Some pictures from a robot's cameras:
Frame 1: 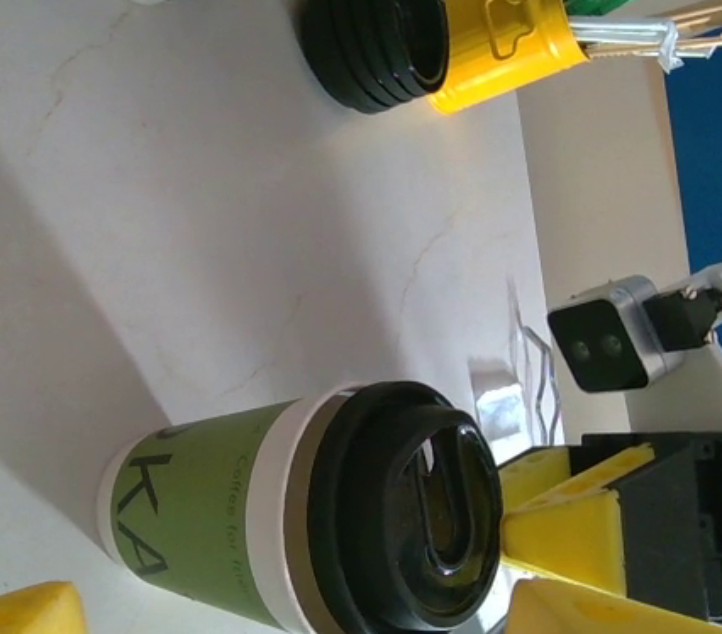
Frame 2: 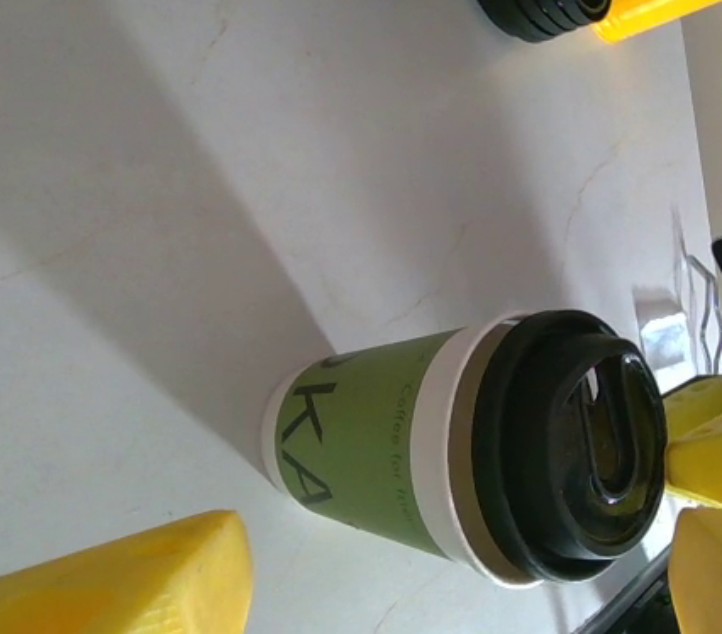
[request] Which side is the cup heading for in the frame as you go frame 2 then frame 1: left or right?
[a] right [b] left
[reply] [b]
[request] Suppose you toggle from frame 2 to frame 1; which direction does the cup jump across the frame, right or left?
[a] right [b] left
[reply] [b]
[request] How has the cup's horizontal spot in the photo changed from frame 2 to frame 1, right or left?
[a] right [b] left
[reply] [b]
